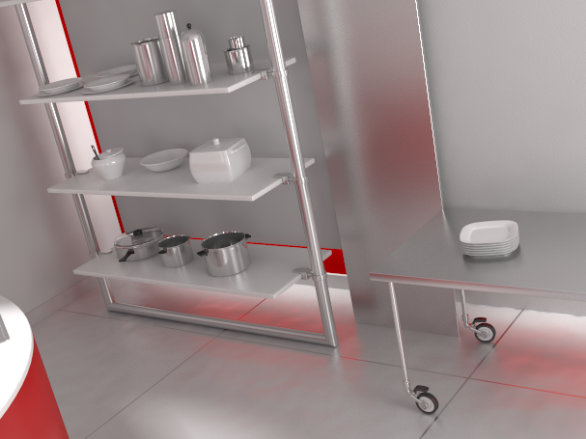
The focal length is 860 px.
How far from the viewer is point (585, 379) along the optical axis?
12.1 feet

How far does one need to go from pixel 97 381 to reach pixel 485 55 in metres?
2.56

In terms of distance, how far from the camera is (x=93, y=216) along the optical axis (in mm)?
5773

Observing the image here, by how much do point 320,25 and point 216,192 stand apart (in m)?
0.91

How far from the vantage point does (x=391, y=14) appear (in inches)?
149

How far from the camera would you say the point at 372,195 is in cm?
420

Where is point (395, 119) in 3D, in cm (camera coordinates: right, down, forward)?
(47, -46, 397)

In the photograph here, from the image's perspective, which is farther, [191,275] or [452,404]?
[191,275]

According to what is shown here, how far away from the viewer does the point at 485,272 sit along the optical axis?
3294 mm

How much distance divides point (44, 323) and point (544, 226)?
3225mm

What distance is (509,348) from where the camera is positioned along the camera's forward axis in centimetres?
405

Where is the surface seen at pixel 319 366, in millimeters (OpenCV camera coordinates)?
(130, 729, 4225)

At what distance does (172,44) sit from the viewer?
4.04 metres

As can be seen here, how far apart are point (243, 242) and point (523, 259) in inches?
63.3

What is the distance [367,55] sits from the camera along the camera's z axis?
154 inches

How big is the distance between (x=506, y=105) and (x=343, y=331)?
149 cm

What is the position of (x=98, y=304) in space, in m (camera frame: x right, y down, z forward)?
(-1.26, 0.55, 5.49)

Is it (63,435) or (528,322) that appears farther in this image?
(528,322)

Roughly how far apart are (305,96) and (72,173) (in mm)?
1583

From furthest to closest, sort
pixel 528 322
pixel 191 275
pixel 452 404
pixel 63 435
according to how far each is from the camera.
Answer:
1. pixel 191 275
2. pixel 528 322
3. pixel 452 404
4. pixel 63 435

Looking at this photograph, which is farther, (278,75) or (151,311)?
(151,311)

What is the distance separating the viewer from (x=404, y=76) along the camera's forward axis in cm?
386

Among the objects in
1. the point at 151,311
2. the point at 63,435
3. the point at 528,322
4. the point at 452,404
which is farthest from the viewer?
the point at 151,311
